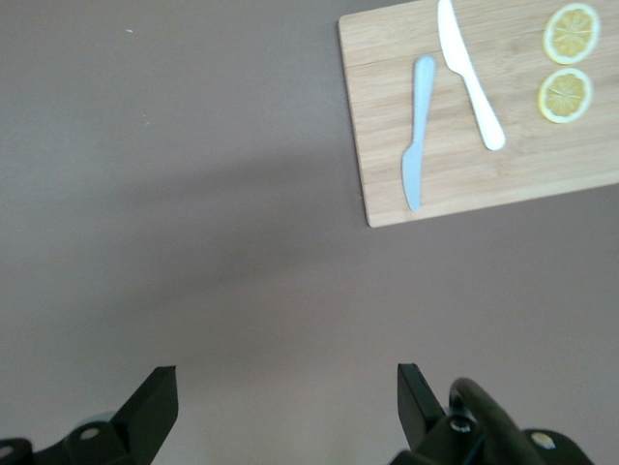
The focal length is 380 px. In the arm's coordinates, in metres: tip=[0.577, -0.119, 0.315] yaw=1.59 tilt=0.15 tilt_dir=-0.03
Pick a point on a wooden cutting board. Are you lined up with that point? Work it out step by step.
Wooden cutting board: at (546, 159)
Where the gripper would land: (302, 215)
Error right in the picture ≈ 0.294 m
Error up in the picture ≈ 0.068 m
Picture right, in the arm's axes = (cos(yaw), sin(yaw)) = (cos(1.59), sin(1.59)) = (-0.019, 1.000)
Picture up, in the arm's axes = (-sin(yaw), cos(yaw)) = (-1.000, -0.019)
Move = error right × picture right + error up × picture up = 0.294 × (-0.019, 1.000) + 0.068 × (-1.000, -0.019) = (-0.074, 0.293) m
Target = tip + move = (0.577, -0.119) + (-0.074, 0.293) = (0.503, 0.174) m
Distance to move = √((-0.074)² + 0.293²) = 0.302 m
Lined up (within 0.02 m)? 0.302 ≥ 0.02, so no
